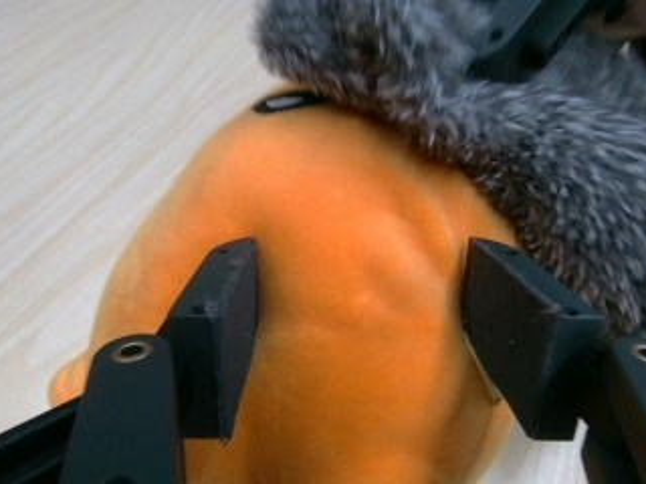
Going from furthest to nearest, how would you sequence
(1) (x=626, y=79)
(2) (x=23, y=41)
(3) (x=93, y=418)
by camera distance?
(2) (x=23, y=41)
(1) (x=626, y=79)
(3) (x=93, y=418)

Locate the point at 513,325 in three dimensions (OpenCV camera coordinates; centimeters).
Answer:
(3.3, 1.4, 7.5)

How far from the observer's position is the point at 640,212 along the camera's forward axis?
100mm

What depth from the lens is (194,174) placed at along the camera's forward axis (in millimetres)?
116

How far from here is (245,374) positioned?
0.084 metres

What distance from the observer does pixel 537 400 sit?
6.9cm

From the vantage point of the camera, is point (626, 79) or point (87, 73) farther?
point (87, 73)

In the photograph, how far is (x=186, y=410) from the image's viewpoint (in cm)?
6.9

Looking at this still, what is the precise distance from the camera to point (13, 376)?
0.169 m

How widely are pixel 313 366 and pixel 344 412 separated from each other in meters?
0.018

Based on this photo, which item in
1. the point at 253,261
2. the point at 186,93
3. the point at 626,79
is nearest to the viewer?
the point at 253,261

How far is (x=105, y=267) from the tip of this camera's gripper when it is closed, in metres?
0.142

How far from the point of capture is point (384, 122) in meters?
0.111

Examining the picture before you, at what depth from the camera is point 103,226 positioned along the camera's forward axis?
8.62 inches

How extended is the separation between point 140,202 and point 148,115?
7.8 centimetres

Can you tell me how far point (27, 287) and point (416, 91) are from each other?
189mm

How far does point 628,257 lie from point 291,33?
3.76 inches

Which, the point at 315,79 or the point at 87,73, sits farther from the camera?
the point at 87,73

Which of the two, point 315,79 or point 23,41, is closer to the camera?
point 315,79

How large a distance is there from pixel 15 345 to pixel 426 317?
0.567 ft

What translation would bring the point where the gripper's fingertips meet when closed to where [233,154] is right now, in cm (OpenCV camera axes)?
(-3.3, -3.0, 0.1)

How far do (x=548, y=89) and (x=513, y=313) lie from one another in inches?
2.41

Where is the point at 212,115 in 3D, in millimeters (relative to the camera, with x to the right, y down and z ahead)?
(-71, -81, 281)

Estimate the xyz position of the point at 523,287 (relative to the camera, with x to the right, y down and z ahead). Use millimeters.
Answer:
(33, 8, 72)

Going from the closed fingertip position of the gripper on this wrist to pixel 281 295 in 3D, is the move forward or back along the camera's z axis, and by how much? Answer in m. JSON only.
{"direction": "back", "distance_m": 0.019}

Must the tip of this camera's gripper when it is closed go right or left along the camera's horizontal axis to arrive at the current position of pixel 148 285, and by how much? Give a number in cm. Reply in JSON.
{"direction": "left", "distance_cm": 4.9}

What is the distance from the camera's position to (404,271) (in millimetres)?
99
